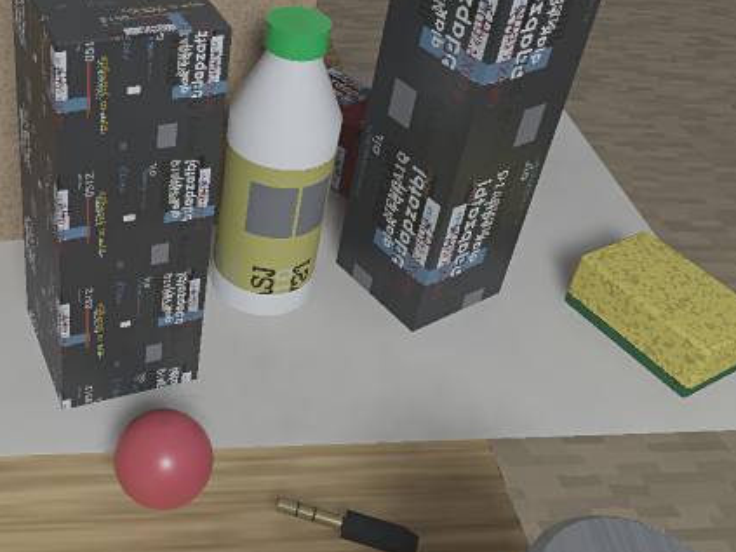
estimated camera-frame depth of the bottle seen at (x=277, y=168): 47 cm
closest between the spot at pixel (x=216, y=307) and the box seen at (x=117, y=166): the box seen at (x=117, y=166)
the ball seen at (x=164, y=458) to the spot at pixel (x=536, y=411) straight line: 20 cm
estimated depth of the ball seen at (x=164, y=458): 40 cm
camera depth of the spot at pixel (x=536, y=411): 51 cm
